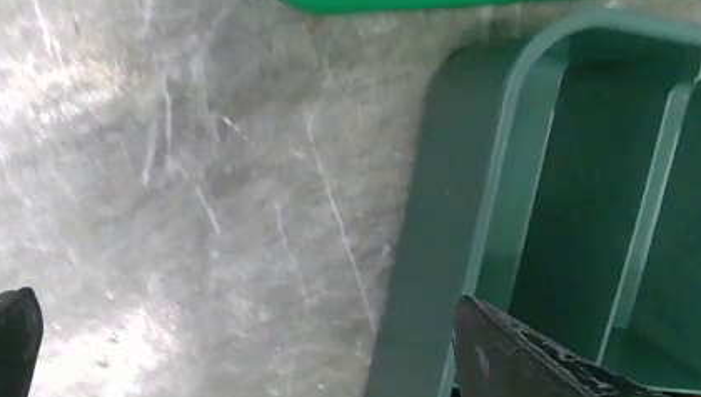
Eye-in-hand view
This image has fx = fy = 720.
closer to camera (the surface at (74,20) vs the surface at (379,284)): The surface at (74,20).
closer to camera (the surface at (529,229) vs the divided tray at (418,321)): The divided tray at (418,321).
est. distance the divided tray at (418,321) to the surface at (115,130): 5.1 inches.
camera depth of the surface at (207,59): 10.5 inches.
depth at the surface at (571,329): 10.6 inches.
